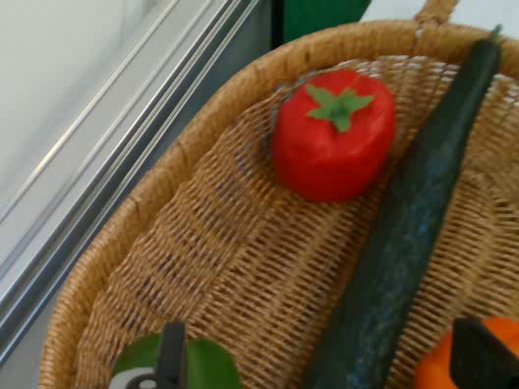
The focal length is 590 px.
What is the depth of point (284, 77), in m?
0.364
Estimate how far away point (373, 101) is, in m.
0.335
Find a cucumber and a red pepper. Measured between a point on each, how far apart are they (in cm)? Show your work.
Cucumber: at (401, 254), depth ≈ 31.0 cm
Red pepper: at (332, 133), depth ≈ 33.0 cm
Offset across the image ≈ 7.4 cm
Depth offset = 33.0 - 31.0 = 2.0 cm
Straight-line distance = sqrt(offset across the image^2 + depth offset^2) = sqrt(7.4^2 + 2.0^2) = 7.7 cm
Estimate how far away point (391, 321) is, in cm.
30.0
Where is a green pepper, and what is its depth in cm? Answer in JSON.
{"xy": [208, 371], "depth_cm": 27.8}
